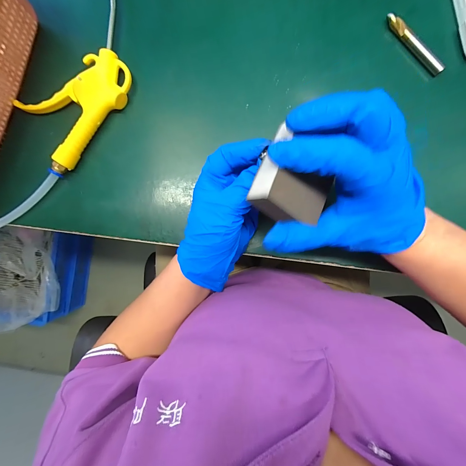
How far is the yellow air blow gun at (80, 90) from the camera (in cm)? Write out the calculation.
Endpoints: (24, 111), (116, 53)
True size ~ 12.5 cm
Size in pixels = sqrt((116 - 24)**2 + (111 - 53)**2) = 109 px
Focal length ~ 240 px
Depth = focal length * true size / size in pixels = 240 * 12.5 / 109 = 27.5 cm
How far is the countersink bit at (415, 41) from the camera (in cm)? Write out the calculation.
Endpoints: (387, 14), (439, 73)
True size ~ 8.4 cm
Size in pixels = sqrt((439 - 387)**2 + (73 - 14)**2) = 79 px
Depth = focal length * true size / size in pixels = 240 * 8.4 / 79 = 25.5 cm
